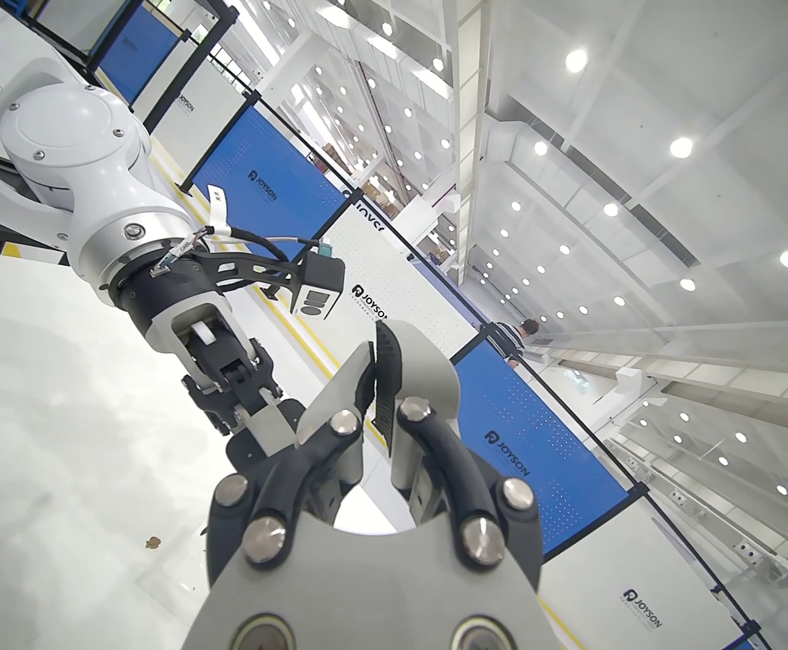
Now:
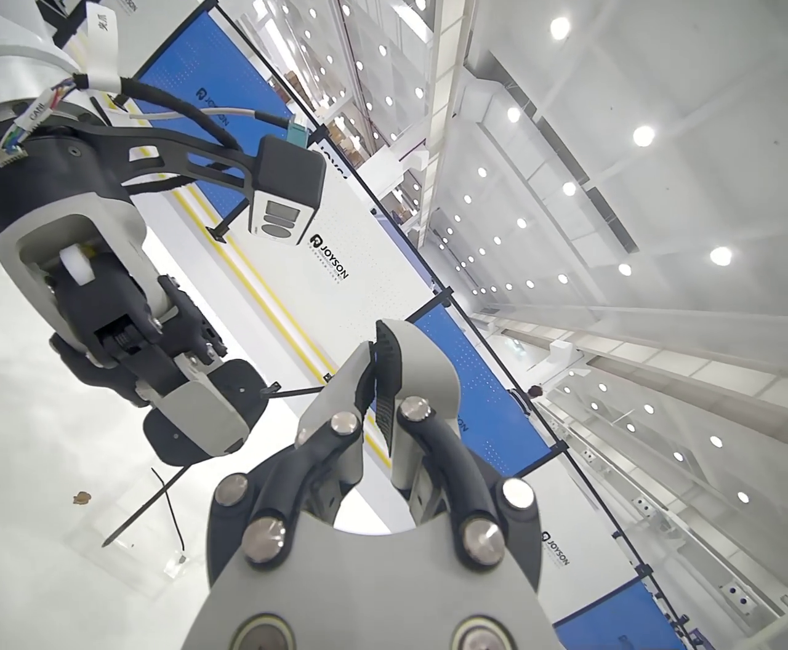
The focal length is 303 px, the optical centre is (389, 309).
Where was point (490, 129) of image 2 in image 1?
[519, 165]
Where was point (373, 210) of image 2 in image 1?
[410, 256]
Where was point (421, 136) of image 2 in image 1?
[451, 182]
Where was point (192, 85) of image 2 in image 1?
[244, 168]
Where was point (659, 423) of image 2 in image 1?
[755, 453]
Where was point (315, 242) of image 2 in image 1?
[357, 292]
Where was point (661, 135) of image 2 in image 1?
[700, 144]
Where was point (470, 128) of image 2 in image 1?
[499, 167]
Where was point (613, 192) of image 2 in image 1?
[660, 207]
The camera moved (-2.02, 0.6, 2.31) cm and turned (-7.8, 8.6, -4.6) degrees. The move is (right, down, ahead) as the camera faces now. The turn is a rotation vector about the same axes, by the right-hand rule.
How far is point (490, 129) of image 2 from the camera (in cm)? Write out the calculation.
In image 1: (519, 165)
Lens distortion: small
Corrected for the turn = (519, 165) rotated by (7.8, -8.6, 4.6) degrees = (488, 130)
Disparity in x = 488 − 490 = -2 px, too small to triangulate
Depth by eye ≈ 360.7 cm
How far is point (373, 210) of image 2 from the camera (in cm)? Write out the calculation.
In image 1: (410, 256)
Lens distortion: small
Corrected for the turn = (410, 256) rotated by (7.8, -8.6, 4.6) degrees = (370, 212)
Disparity in x = 370 − 373 = -3 px, too small to triangulate
Depth by eye ≈ 151.9 cm
